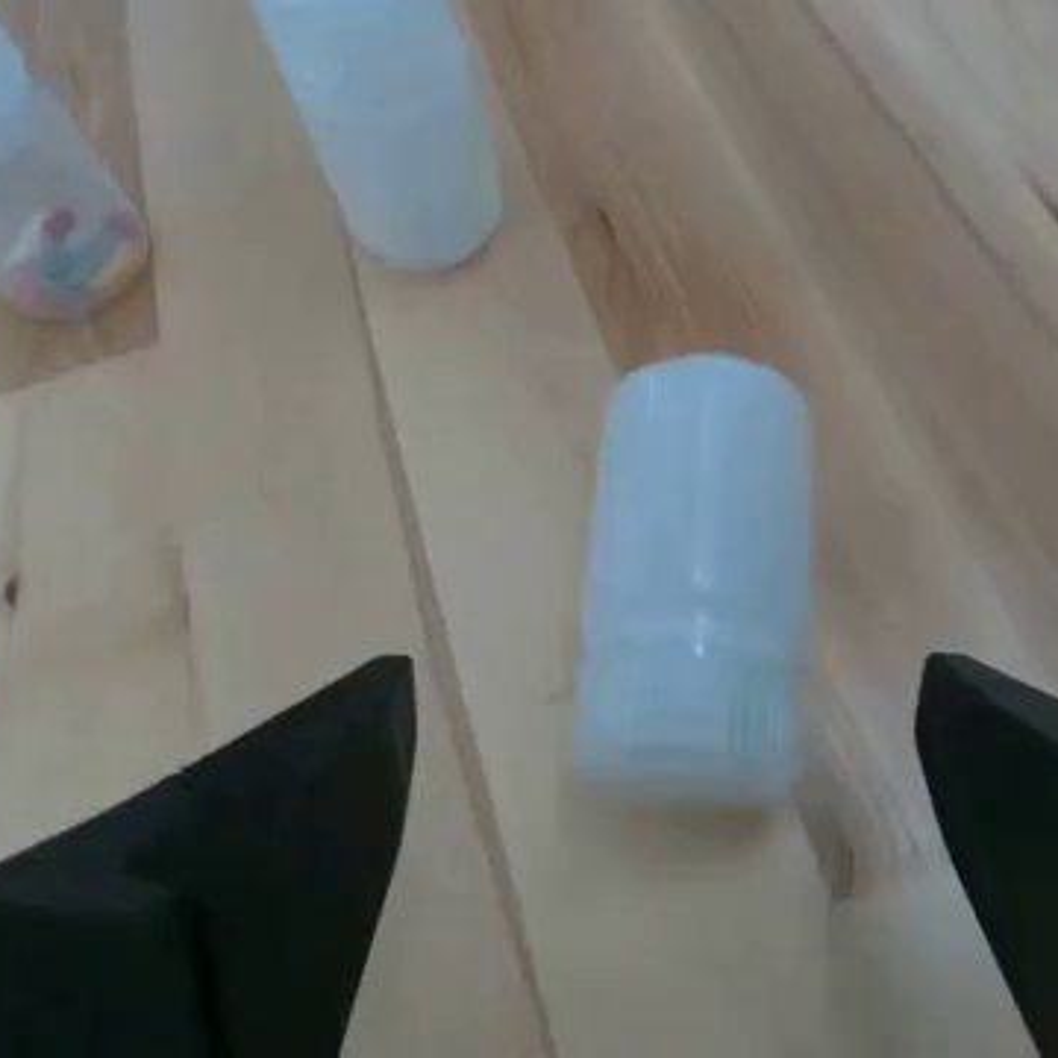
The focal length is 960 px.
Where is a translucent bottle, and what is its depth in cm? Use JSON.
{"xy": [695, 574], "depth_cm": 13.2}
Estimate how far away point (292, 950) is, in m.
0.071
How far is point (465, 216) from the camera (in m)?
0.193
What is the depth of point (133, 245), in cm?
21.0
